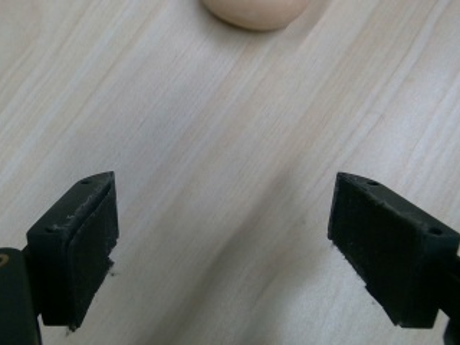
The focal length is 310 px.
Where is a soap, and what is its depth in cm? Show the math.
Location: (256, 15)
Opposite edges: (214, 15), (299, 15)
Apparent size = 299 - 214 = 85 px
True size ≈ 3.6 cm
Distance from the camera = focal length × true size / apparent size = 310 × 3.6 / 85 = 13.1 cm
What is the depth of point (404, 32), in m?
0.14
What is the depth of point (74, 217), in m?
0.07
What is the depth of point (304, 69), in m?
0.14
